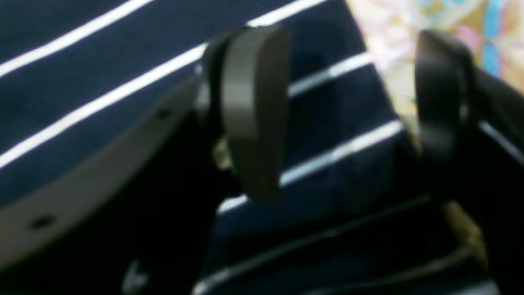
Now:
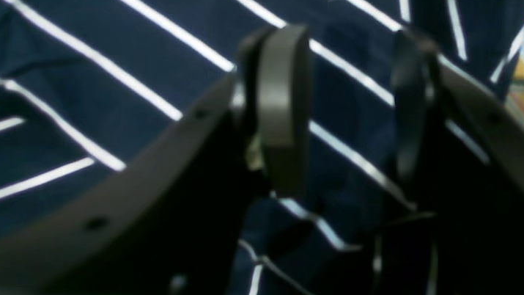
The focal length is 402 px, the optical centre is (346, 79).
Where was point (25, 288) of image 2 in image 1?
on the gripper
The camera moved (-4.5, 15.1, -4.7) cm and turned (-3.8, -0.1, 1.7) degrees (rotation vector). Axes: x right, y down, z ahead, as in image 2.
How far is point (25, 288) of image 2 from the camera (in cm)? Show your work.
Match in image 1: it moves with the camera, so can't triangulate
Depth ≈ 4.4 cm
